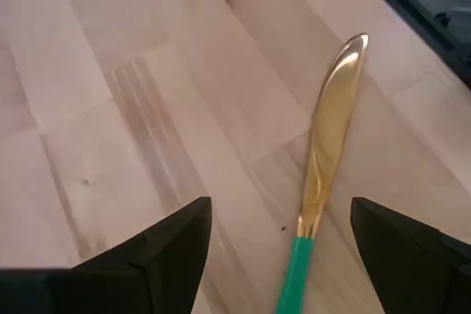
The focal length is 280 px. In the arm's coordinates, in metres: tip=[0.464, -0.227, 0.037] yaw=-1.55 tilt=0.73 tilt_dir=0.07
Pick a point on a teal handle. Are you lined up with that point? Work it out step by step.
Teal handle: pixel (291, 272)
Where the gripper would land if it went straight down: (285, 223)
Offset right in the image ≈ 0.003 m
Offset up in the image ≈ -0.023 m
Image right, in the arm's axes = (cos(yaw), sin(yaw)) = (cos(-1.55), sin(-1.55)) = (0.021, -1.000)
Image up, in the arm's axes = (-sin(yaw), cos(yaw)) = (1.000, 0.021)
Move = offset right × image right + offset up × image up = 0.003 × (0.021, -1.000) + (-0.023) × (1.000, 0.021) = (-0.023, -0.003) m
Goal = tip + move = (0.464, -0.227) + (-0.023, -0.003) = (0.441, -0.230) m
Length of the move = √((-0.023)² + (-0.003)²) = 0.023 m
Lined up (within 0.02 m)? 0.023 ≥ 0.02, so no
